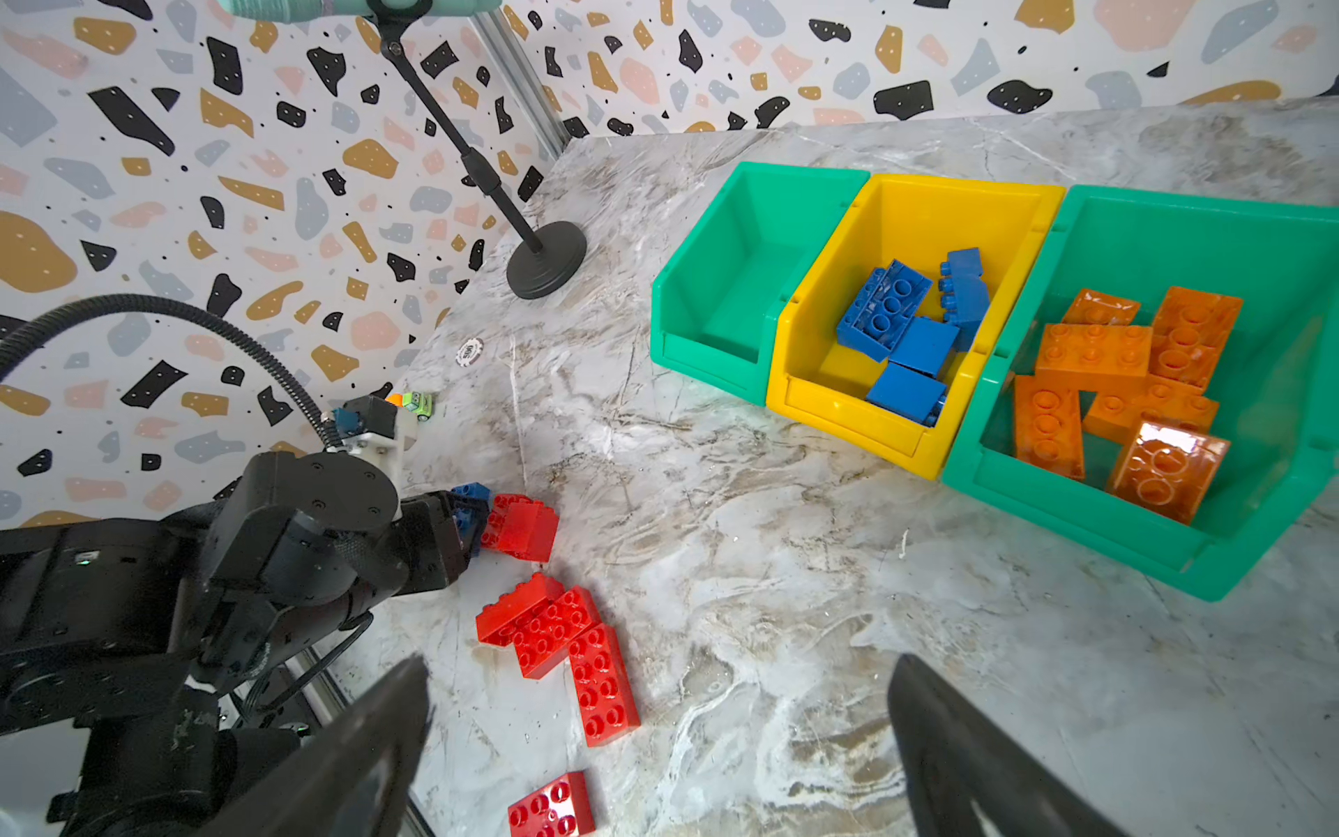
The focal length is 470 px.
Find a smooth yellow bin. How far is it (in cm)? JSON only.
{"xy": [913, 219], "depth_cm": 34.9}
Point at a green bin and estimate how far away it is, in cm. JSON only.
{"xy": [1127, 242], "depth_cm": 27.8}
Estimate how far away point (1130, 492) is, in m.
0.249
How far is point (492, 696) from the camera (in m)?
0.366
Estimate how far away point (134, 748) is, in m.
0.290
